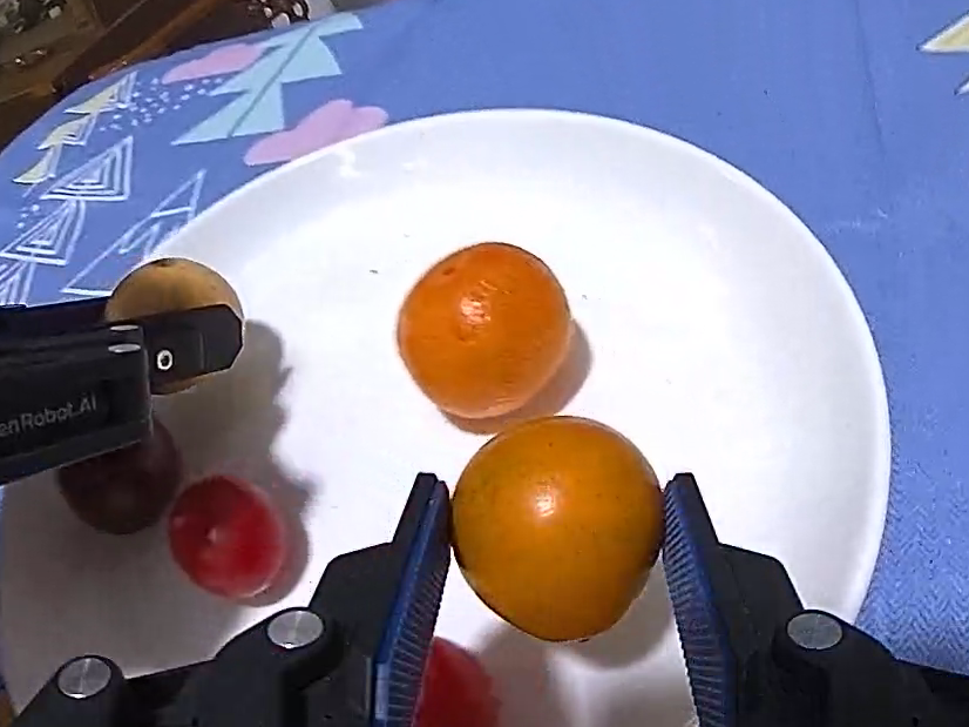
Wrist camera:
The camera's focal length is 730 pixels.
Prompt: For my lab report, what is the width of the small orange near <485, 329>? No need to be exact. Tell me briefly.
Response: Approximately 4 centimeters.

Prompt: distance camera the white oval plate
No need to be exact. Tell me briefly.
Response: It's 20 centimeters away.

